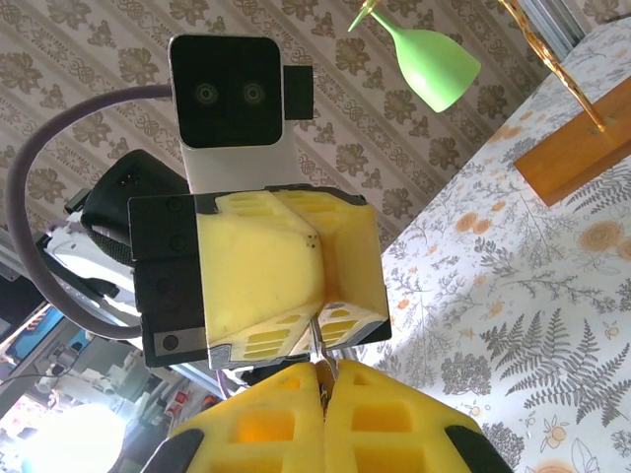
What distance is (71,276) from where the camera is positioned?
0.406m

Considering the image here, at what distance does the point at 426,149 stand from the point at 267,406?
0.792 meters

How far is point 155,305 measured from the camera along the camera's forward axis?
0.474 ft

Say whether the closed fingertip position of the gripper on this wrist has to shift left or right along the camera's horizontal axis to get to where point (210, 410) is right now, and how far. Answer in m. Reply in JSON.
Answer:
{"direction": "left", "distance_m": 0.021}

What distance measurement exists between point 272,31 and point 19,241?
0.667 meters

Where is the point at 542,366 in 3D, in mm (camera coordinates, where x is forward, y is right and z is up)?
(356, 210, -122)

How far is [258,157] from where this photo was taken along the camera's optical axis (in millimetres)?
161

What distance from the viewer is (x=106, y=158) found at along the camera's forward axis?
0.723 m

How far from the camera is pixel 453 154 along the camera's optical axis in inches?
31.82

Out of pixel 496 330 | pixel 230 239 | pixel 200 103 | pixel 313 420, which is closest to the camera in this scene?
pixel 313 420

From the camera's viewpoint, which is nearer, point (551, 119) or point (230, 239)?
point (230, 239)

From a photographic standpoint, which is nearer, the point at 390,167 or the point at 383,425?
the point at 383,425

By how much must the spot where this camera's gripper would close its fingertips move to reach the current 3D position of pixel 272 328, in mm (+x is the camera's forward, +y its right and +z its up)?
(-4, -12, 14)

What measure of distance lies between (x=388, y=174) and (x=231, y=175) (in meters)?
0.674

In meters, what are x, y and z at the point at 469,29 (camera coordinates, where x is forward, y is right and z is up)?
(0.746, 0.296, 0.405)

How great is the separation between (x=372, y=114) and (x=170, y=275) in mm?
689

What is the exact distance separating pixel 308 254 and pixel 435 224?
2.078 ft

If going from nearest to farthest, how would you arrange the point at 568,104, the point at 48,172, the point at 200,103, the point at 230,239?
the point at 230,239, the point at 200,103, the point at 568,104, the point at 48,172

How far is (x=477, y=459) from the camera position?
0.054 metres

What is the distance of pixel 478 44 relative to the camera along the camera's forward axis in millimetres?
756

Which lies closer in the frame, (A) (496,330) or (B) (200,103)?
(B) (200,103)

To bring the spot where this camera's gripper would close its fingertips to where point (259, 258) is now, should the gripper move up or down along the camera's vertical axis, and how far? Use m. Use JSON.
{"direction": "up", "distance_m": 0.031}

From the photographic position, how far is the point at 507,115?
80.3 centimetres

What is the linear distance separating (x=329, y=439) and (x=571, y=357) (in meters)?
0.368

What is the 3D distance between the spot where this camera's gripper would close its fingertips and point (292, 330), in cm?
1.5

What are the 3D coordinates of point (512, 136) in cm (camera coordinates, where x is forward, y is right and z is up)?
(66.8, 33.9, 17.4)

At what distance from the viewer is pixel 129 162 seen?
0.216 metres
